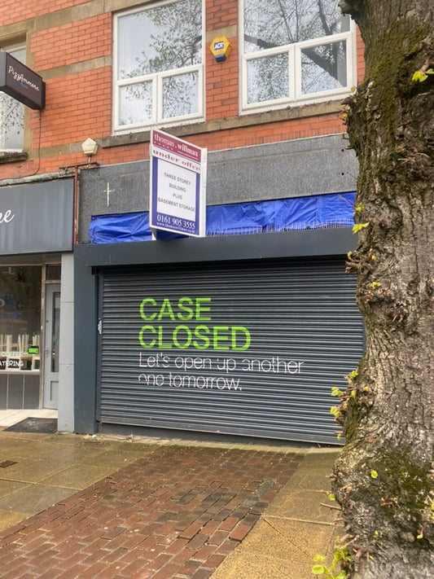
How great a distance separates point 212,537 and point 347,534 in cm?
203

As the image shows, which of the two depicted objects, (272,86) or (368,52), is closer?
(368,52)

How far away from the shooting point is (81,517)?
4.41 meters

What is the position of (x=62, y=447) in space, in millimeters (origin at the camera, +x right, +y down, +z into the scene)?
(-2087, 2131, 6746)

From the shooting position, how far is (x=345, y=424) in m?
2.48

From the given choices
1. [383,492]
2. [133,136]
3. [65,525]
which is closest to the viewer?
[383,492]

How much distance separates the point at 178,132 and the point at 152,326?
282 cm

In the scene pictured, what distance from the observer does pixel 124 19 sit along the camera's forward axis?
7.91 meters

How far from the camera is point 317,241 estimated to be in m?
6.21

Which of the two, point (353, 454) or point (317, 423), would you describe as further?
point (317, 423)

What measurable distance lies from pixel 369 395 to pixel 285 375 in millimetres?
4223

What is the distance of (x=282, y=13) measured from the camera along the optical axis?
7.02 m

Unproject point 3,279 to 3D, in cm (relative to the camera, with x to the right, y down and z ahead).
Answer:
(-405, -19, 948)

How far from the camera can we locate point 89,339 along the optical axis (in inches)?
292

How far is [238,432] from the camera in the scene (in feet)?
21.7

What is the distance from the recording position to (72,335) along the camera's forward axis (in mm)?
7645

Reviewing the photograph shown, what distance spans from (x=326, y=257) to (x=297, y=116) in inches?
75.8

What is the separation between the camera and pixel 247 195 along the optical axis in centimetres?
676

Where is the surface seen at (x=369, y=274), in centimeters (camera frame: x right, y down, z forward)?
(73, -7, 239)

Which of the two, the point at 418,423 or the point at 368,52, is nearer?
the point at 418,423

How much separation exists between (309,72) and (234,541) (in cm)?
582

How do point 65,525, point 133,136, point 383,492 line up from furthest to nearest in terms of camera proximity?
point 133,136 > point 65,525 > point 383,492

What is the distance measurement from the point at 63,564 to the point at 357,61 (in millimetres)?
6360
